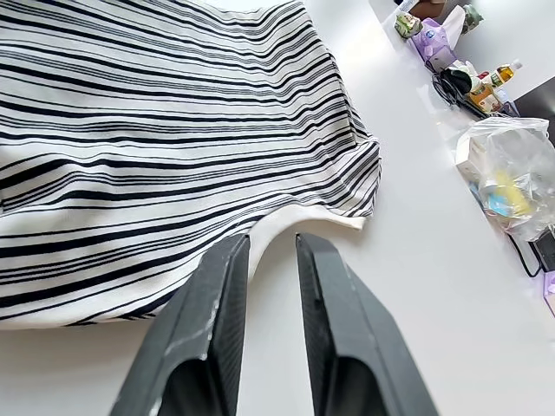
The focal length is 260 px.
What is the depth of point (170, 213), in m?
0.158
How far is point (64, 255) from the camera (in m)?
0.121
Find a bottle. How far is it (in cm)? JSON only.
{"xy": [504, 74], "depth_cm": 79.6}
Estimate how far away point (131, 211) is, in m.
0.146
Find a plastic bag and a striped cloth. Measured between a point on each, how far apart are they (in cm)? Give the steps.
Plastic bag: at (517, 158), depth ~ 49.1 cm
Striped cloth: at (165, 123), depth ~ 18.8 cm
Gap across the image ~ 53.5 cm
Depth gap = 49.1 - 18.8 = 30.3 cm
Distance = sqrt(gap across the image**2 + depth gap**2) = sqrt(53.5**2 + 30.3**2) = 61.5 cm
